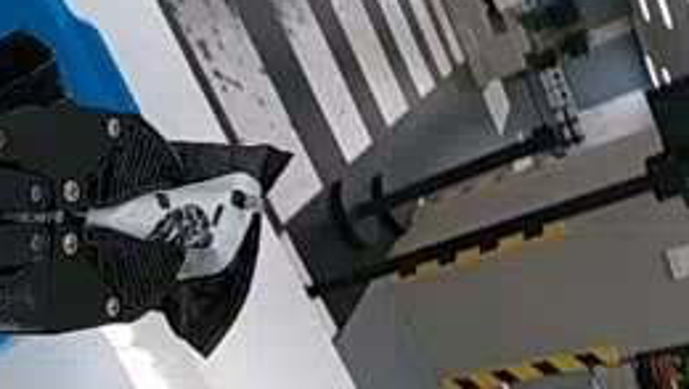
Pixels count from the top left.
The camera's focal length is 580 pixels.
The packet located at (200, 226) sits 0.18 m from the camera.
The real-world distance between the packet located at (200, 226) and point (86, 366) is approximately 0.19 m.
Seen from the camera, point (438, 75) lies further off than point (398, 101) by about 1.24 m.
Of the pair point (618, 125) and point (412, 374), the one farther out is point (618, 125).
A string stretched from point (412, 374) to point (618, 125) would measure 10.57 m.
In this image, the depth of point (449, 27) is roughly 5.99 m.
Seen from the camera, point (86, 366) lies at a depth of 0.32 m.
